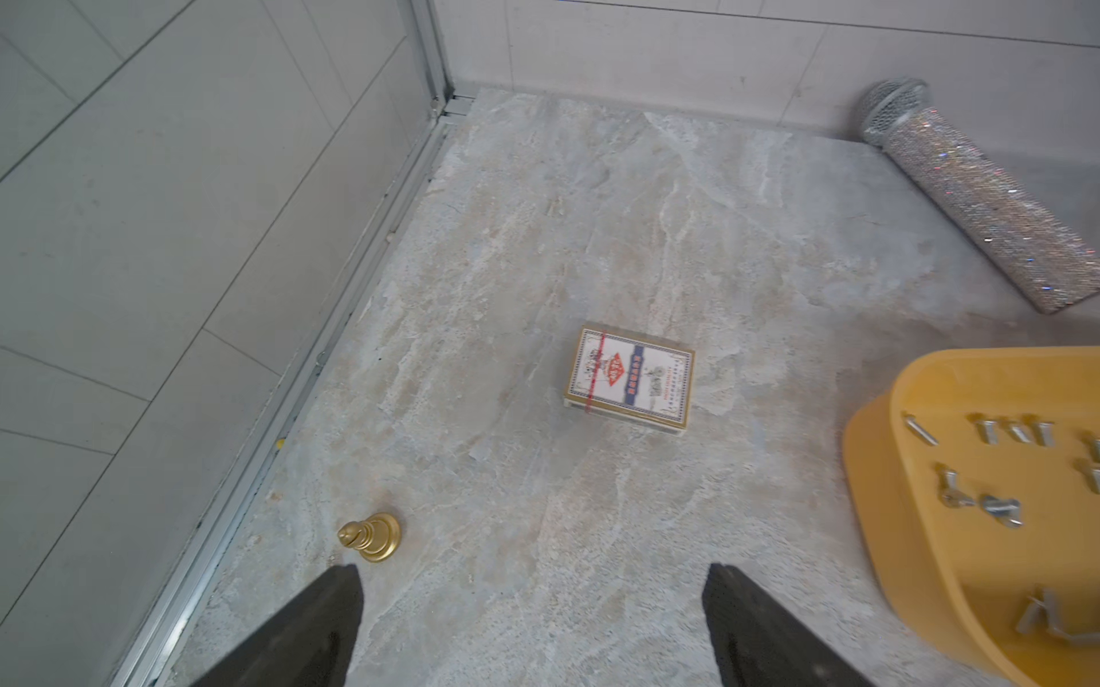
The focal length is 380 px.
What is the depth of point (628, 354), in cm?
28.2
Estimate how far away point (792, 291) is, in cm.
31.4
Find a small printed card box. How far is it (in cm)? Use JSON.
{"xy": [629, 376], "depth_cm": 27.5}
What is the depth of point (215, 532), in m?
0.281
